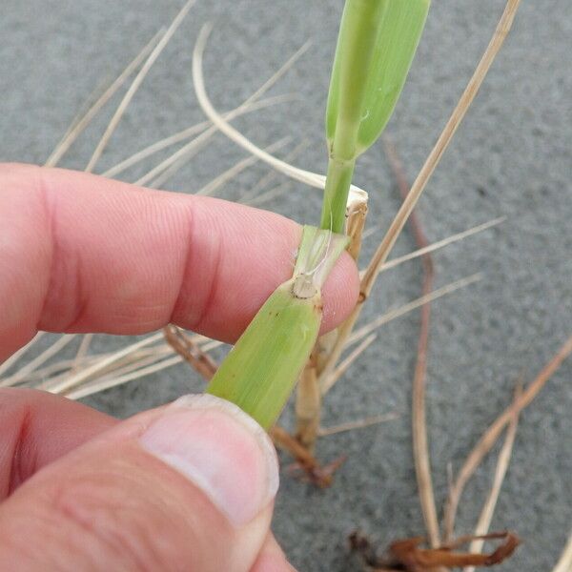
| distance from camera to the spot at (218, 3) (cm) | 35.7 |
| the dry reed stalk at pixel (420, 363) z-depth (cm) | 29.9 |
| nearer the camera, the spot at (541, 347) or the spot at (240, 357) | spot at (240, 357) |
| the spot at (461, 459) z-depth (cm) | 29.8 |
